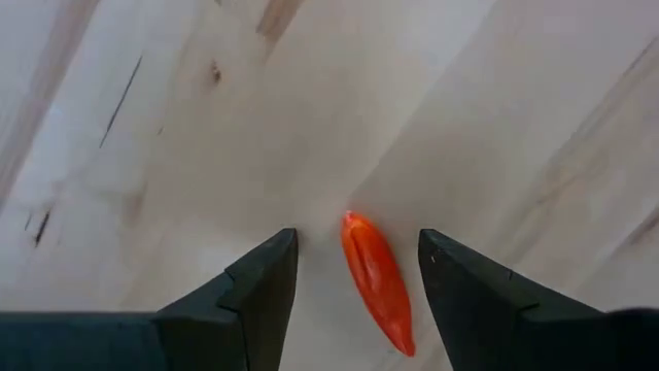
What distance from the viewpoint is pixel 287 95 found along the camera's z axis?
9.5cm

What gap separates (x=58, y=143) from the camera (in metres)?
0.095

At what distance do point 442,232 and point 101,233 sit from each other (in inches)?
4.29

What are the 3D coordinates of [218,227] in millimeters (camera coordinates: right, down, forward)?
(-36, 12, 105)

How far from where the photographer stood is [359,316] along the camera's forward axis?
0.118 meters

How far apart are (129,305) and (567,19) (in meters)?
0.162

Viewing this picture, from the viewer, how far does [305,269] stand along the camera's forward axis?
4.39 inches

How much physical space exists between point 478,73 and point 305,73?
0.050 metres

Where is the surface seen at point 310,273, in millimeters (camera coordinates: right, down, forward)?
(-7, 29, 112)

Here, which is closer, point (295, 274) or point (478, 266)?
point (478, 266)

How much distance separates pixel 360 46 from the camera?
0.301 ft

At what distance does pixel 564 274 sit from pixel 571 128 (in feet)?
0.173

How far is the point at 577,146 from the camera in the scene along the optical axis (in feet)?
0.342

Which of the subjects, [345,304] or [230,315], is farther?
[345,304]

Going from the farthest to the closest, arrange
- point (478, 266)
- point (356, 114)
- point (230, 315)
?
1. point (356, 114)
2. point (478, 266)
3. point (230, 315)

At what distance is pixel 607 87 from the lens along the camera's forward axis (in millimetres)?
99

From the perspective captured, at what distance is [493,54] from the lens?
9.5cm

